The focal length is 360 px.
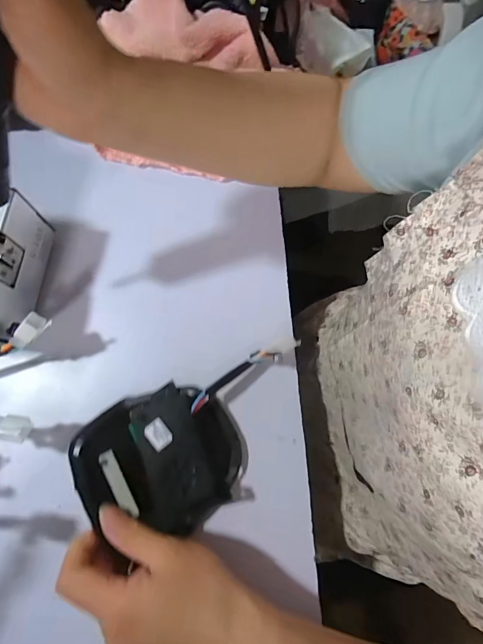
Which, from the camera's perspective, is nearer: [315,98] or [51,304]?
[315,98]

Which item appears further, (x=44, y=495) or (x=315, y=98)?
(x=44, y=495)

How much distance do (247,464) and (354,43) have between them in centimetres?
70.7

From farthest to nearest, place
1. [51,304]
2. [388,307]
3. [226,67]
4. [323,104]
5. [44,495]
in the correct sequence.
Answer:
1. [226,67]
2. [51,304]
3. [44,495]
4. [323,104]
5. [388,307]

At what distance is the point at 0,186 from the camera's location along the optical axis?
0.229 meters

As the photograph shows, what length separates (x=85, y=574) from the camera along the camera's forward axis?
24.2 cm

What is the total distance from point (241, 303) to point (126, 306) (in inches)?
4.54

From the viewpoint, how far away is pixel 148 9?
1.355 ft

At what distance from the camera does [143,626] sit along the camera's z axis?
0.763 feet

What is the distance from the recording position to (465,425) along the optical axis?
19.7cm

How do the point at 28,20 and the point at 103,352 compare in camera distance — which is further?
the point at 103,352

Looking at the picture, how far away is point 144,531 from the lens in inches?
10.67

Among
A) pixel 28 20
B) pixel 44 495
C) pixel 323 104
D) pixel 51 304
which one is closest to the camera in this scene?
pixel 28 20

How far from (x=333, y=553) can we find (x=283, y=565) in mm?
173

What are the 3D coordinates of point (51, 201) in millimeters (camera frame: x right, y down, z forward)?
(-201, -127, 378)

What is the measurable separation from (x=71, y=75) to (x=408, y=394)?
0.263m

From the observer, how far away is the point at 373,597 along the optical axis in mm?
535

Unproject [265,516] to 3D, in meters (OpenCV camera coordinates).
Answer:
(0.022, 0.173, 0.319)

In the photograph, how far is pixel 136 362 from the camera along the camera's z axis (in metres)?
0.348

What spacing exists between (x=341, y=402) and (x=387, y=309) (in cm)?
12.8

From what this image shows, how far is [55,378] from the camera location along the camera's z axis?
1.127ft

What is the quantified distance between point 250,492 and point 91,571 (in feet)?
0.449

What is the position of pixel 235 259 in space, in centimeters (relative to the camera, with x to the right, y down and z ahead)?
(-0.7, -6.5, 37.5)
